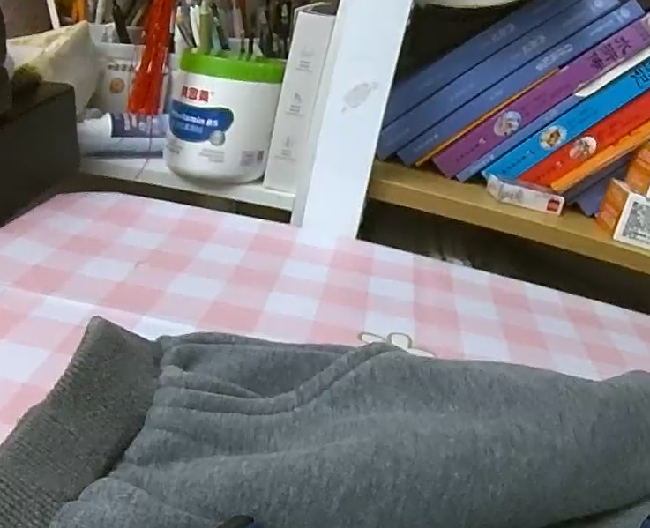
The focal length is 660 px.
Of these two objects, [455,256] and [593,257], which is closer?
[593,257]

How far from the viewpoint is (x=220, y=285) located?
1.141ft

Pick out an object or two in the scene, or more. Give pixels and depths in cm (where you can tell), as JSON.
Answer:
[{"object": "white jar", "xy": [222, 117], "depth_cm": 49.8}, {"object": "bookshelf", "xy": [628, 107], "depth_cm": 48.3}, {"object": "grey sweatshirt", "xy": [415, 451]}]

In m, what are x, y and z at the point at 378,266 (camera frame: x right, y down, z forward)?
(0.034, 0.002, 0.416)

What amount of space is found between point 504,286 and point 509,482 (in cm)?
29.6

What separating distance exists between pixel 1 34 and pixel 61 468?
0.33m

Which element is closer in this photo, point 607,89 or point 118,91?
point 607,89

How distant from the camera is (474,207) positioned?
1.513ft

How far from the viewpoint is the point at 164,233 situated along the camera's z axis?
1.330 feet

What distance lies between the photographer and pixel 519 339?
1.166 ft

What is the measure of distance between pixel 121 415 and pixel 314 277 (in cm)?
20.8

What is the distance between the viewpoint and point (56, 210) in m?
0.41

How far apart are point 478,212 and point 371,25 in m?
0.15

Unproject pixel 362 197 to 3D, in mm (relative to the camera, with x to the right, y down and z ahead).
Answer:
(25, -45, 446)

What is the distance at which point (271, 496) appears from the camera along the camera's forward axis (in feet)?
0.46

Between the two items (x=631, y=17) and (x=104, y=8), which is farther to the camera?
(x=104, y=8)

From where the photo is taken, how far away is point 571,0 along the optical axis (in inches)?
18.51

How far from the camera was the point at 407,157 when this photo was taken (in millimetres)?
519
